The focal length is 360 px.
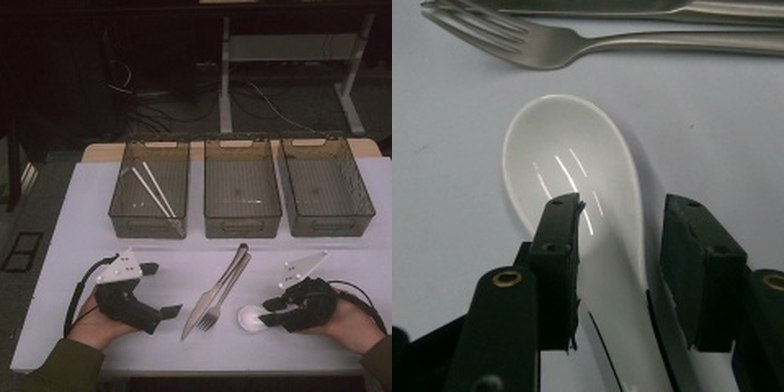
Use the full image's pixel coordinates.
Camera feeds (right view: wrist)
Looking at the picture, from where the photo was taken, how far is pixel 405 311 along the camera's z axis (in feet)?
0.399

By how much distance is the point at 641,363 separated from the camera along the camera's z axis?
10.2 cm

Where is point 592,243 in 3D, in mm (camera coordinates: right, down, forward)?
(1, 13, 100)

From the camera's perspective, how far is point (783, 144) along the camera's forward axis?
4.73 inches

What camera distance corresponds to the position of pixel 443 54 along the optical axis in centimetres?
16.5

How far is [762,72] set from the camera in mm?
132

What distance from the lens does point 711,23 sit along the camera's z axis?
144 millimetres

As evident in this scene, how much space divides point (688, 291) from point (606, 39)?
0.112 metres

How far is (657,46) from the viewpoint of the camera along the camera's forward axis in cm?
14.2

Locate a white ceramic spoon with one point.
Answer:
(575,164)

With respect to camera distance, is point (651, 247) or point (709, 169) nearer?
point (651, 247)

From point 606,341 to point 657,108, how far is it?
0.277 ft

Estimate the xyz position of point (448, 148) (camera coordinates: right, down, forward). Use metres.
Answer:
(-0.057, -0.020, 0.144)

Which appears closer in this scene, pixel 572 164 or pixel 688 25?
pixel 572 164

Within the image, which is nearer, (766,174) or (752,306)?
(752,306)

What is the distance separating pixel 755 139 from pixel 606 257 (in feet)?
0.226

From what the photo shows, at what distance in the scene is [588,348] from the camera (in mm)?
107

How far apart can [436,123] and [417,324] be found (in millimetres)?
81
